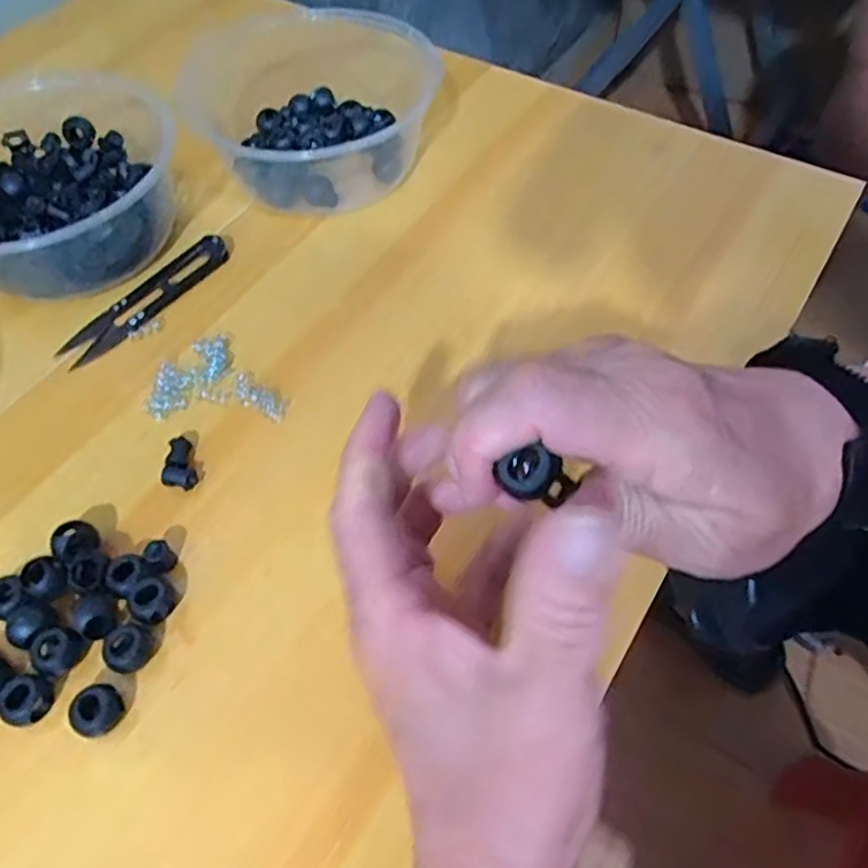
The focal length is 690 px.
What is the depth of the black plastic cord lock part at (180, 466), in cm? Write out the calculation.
Endpoints: (183, 435), (183, 490)
Actual size ≈ 2.4 cm
Apparent size = 490 - 435 = 55 px
Depth = focal length × actual size / apparent size = 690 × 2.4 / 55 = 30.1 cm
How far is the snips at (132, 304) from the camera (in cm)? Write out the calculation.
Endpoints: (69, 368), (228, 249)
Actual size ≈ 10.2 cm
Apparent size = √((228 - 69)² + (368 - 249)²) = 199 px
Depth = focal length × actual size / apparent size = 690 × 10.2 / 199 = 35.4 cm
